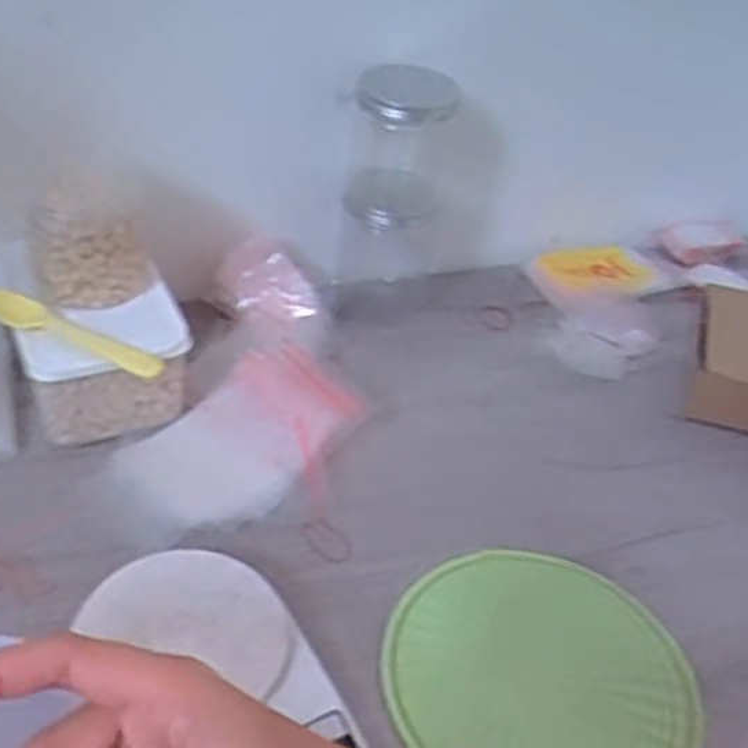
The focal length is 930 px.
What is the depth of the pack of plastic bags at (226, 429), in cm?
75.8
